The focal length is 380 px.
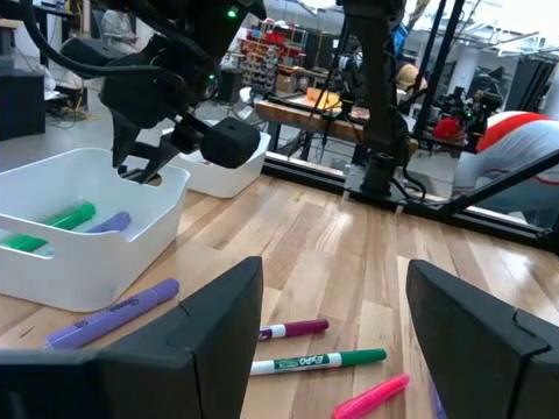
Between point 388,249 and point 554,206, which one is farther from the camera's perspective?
point 554,206

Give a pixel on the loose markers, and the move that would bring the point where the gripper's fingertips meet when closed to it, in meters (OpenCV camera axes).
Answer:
(318, 363), offset (0.014, 0.110, 0.205)

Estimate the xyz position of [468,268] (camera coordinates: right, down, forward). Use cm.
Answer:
(28.8, 9.0, 55.0)

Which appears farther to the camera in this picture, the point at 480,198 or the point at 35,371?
the point at 480,198

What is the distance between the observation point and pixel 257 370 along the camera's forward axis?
299 millimetres

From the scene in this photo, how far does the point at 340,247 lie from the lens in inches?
21.33

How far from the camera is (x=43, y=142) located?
3696 millimetres

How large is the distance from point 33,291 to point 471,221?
68.9cm

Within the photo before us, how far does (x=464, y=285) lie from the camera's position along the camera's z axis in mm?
84

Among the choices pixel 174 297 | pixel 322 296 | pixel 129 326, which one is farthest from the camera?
pixel 322 296

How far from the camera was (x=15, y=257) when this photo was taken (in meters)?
0.312

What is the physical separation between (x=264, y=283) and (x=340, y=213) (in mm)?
277

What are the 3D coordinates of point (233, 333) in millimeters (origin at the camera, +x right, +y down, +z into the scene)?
(-9, 24, 75)

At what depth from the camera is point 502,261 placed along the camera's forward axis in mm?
595

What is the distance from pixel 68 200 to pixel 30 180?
0.063 meters

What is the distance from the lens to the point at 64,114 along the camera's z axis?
4.506 metres

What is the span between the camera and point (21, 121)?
3725 mm

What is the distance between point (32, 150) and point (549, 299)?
3.968m
